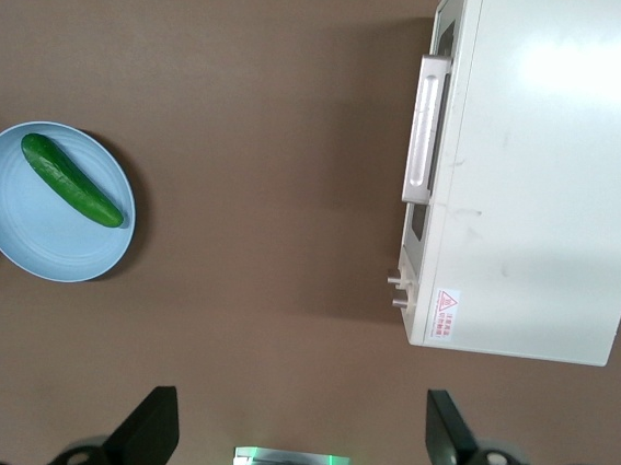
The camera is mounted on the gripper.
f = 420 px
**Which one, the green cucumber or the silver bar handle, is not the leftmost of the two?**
the silver bar handle

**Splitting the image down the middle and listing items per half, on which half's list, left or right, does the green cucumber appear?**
left

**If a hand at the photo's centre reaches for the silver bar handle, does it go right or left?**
right

